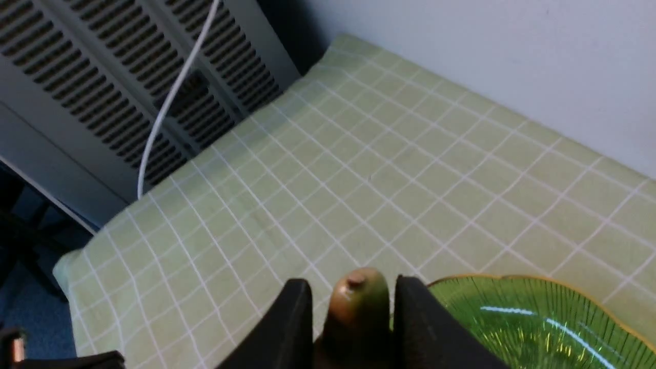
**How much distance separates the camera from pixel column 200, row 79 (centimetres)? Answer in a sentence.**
From the viewpoint of this photo, pixel column 200, row 79 is 79.7 cm away.

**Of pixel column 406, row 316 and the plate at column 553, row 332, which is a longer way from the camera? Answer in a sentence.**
Seen from the camera, of pixel column 406, row 316 and the plate at column 553, row 332 the further one is the plate at column 553, row 332.

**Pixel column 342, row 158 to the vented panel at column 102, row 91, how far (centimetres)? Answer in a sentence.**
The distance separating pixel column 342, row 158 and the vented panel at column 102, row 91 is roughly 39.1 cm.

